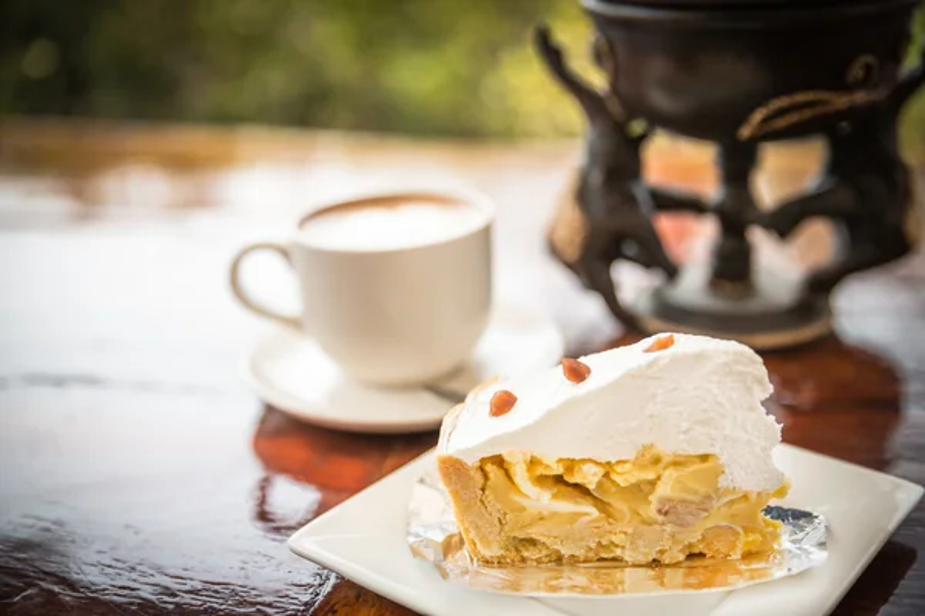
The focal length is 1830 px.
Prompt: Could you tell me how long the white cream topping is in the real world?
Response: around 0.106 meters

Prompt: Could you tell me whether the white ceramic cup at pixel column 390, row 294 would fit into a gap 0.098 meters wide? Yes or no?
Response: yes

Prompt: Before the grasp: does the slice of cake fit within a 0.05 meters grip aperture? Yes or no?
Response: no

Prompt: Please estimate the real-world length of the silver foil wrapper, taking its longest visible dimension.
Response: around 0.138 meters

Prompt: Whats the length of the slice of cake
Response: around 0.115 meters

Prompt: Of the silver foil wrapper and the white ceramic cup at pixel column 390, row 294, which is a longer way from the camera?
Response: the white ceramic cup

